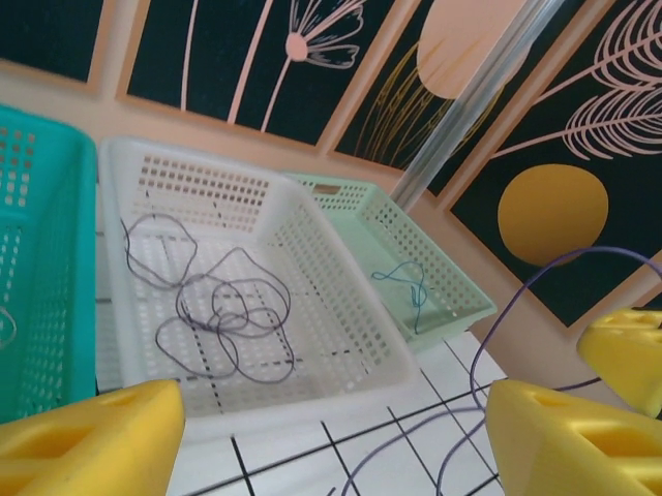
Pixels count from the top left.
**Question:** How far in front of the tool tip does the teal basket at pixel <47, 157> sit along the gripper's axis, ignoring sideways offset? A rough figure will do.
**Answer:** 333 millimeters from the fingertips.

**Question:** Looking down from my wrist, is the white basket at pixel <355, 361> off to my left? (Y/N)
**Answer:** N

